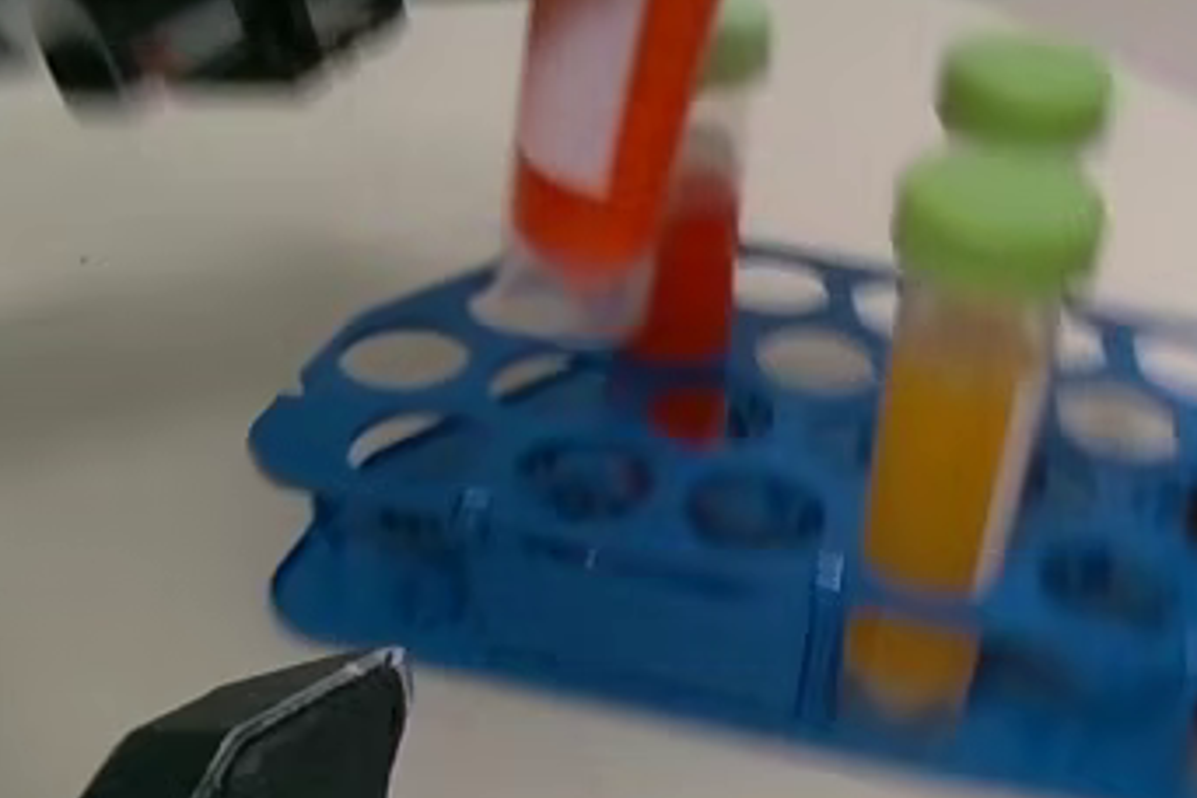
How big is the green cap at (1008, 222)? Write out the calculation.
Actual size ≈ 3.4 cm
Edge pixels: (899, 209), (1100, 234)
Size in the image = sqrt((1100 - 899)^2 + (234 - 209)^2) = 203 px
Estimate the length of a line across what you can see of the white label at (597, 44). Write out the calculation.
Actual size ≈ 2.0 cm
Edge pixels: (532, 31), (638, 52)
Size in the image = sqrt((638 - 532)^2 + (52 - 31)^2) = 108 px
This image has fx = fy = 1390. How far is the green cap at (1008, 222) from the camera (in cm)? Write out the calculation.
Distance from the camera = focal length * actual size / size in the image = 1390 * 3.4 / 203 = 23.3 cm
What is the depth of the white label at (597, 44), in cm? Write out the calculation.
Distance from the camera = focal length * actual size / size in the image = 1390 * 2.0 / 108 = 25.7 cm
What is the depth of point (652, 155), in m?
0.263
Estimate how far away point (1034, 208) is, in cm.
22.5
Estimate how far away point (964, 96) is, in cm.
26.0
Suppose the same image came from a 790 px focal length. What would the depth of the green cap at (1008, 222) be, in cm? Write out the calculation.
Distance from the camera = focal length * actual size / size in the image = 790 * 3.4 / 203 = 13.2 cm
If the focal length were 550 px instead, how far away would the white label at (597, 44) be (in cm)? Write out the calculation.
Distance from the camera = focal length * actual size / size in the image = 550 * 2.0 / 108 = 10.2 cm
